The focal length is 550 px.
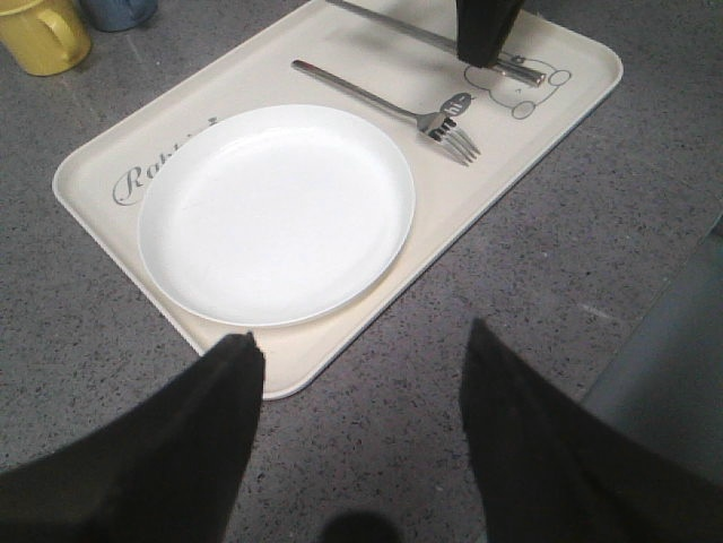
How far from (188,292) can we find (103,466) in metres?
0.287

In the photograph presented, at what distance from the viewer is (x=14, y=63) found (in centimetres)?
52.0

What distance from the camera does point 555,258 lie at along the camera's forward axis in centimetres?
34.6

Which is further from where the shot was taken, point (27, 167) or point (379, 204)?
point (27, 167)

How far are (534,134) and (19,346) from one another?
14.66 inches

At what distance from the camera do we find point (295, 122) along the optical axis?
0.419 metres

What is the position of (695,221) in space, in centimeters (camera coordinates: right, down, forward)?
(20.9, -1.6, 35.1)

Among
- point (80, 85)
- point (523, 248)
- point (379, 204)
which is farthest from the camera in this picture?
point (80, 85)

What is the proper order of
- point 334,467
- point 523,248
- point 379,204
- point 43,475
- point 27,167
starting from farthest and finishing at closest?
point 27,167
point 379,204
point 523,248
point 334,467
point 43,475

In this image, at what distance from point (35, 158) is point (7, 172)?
0.075 ft

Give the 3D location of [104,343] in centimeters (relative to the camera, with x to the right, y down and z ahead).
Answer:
(-15.8, 5.9, 34.2)

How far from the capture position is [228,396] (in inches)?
3.90

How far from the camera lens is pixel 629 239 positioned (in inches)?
13.72

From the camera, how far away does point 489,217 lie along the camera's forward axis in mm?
368

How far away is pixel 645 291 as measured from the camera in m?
0.328

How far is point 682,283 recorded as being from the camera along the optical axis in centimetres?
33.0

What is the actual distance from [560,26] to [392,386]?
1.074ft

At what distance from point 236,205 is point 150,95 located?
160mm

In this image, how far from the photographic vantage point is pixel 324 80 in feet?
1.518

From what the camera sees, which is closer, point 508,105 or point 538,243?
point 538,243

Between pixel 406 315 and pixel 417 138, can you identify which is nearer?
pixel 406 315

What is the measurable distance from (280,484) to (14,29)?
425 mm

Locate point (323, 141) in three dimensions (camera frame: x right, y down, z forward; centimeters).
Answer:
(-2.9, -7.8, 41.3)
